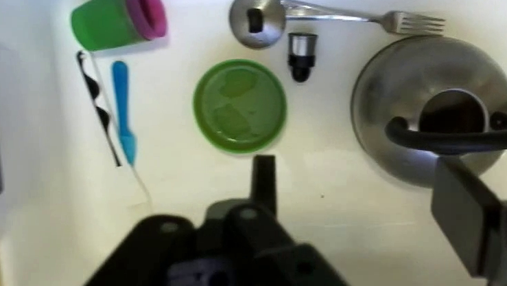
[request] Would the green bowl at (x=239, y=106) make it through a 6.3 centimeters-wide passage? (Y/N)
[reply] N
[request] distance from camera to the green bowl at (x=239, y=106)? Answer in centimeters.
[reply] The camera is 64.3 centimeters from the green bowl at (x=239, y=106).
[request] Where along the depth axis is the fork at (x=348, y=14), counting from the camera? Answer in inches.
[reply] Around 25.1 inches.
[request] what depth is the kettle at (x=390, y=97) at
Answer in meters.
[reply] 0.582 meters, roughly.
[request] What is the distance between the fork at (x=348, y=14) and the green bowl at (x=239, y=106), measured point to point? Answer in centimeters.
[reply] I get 18.1 centimeters.
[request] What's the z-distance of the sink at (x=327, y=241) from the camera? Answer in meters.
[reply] About 0.702 meters from the camera.
